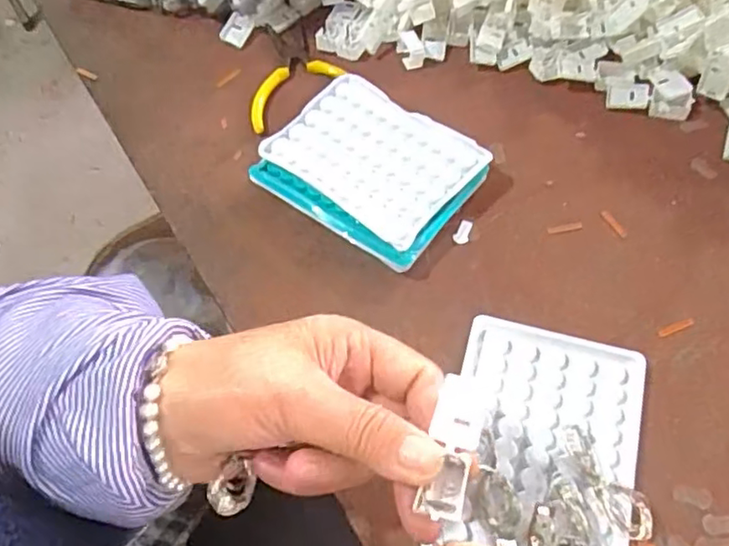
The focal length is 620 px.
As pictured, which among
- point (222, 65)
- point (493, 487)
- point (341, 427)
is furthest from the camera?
point (222, 65)

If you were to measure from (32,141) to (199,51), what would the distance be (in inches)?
48.95

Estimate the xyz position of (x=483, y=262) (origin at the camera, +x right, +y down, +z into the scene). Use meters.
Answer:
(0.074, -0.007, 0.390)

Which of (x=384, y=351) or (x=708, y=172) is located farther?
(x=708, y=172)

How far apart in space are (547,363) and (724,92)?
240mm

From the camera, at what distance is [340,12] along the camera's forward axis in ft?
1.67

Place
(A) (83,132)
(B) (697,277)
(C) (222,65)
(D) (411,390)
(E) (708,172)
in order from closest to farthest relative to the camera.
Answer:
(D) (411,390), (B) (697,277), (E) (708,172), (C) (222,65), (A) (83,132)

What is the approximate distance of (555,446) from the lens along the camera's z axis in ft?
1.06

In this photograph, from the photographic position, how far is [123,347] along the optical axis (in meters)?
0.25

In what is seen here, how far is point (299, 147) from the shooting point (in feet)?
1.37

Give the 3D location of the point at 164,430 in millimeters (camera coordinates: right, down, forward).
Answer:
(-80, 63, 249)

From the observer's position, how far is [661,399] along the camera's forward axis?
13.21 inches

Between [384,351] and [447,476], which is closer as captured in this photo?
[447,476]

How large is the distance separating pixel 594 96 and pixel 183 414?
366mm

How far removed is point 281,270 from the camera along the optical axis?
0.39 m

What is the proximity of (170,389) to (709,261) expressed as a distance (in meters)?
0.32

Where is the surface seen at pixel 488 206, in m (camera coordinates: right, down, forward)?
(0.081, -0.044, 0.409)

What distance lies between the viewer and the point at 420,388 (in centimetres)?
26.6

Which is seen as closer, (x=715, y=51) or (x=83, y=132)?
(x=715, y=51)

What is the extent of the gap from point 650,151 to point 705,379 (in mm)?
166

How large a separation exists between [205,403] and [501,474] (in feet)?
0.51

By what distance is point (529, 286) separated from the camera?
37.9cm

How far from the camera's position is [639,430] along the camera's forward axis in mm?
327
